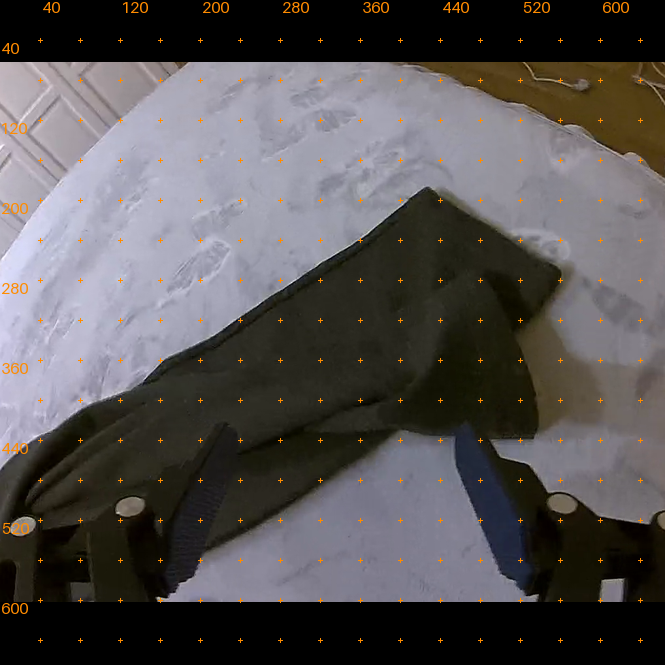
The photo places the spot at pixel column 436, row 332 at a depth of 0.182 metres.
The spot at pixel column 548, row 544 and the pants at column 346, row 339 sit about 0.161 metres from each other.
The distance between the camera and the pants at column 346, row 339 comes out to 0.217 metres.
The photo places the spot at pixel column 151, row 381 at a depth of 0.276 metres.
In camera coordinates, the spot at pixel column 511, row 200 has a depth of 0.215 metres.
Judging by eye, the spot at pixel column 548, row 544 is 0.065 metres from the camera.
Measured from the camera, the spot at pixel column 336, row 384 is 0.198 metres away.
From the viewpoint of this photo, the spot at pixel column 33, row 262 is 0.779 metres away.
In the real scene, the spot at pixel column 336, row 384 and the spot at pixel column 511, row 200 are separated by 0.149 metres, point to point.
